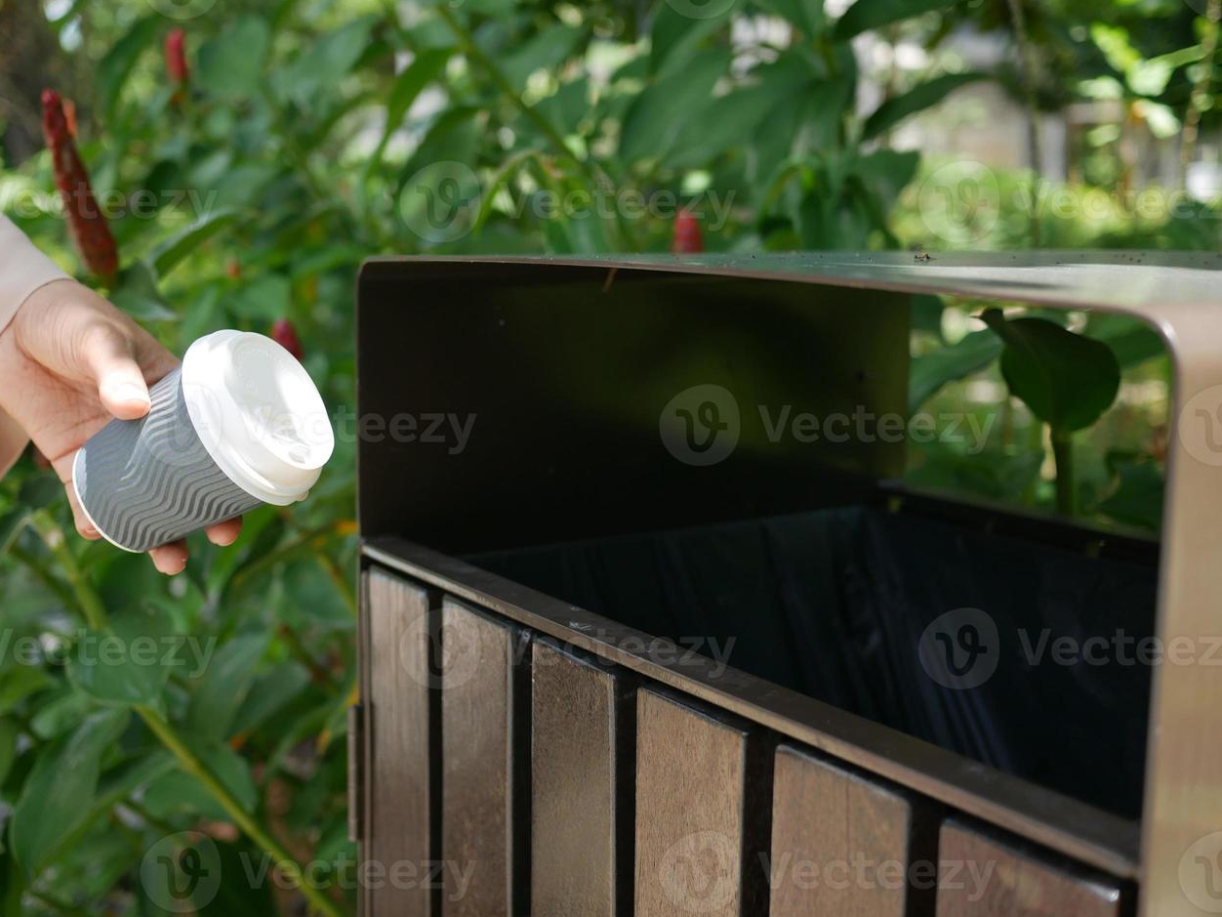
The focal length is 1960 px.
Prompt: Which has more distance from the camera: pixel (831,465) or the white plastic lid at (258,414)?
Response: Pixel (831,465)

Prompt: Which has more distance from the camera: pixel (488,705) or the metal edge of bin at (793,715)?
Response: Pixel (488,705)

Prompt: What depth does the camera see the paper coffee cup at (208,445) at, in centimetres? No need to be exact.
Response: 85 centimetres

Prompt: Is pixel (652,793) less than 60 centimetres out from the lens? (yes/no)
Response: No

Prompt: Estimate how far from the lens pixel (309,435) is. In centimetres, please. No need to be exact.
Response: 88 centimetres

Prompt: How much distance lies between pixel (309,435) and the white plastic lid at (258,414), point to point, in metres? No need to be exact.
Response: 0.03 metres

